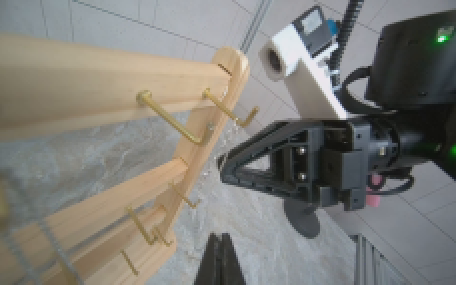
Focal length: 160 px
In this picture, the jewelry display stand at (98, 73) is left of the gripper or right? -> Left, judging by the image.
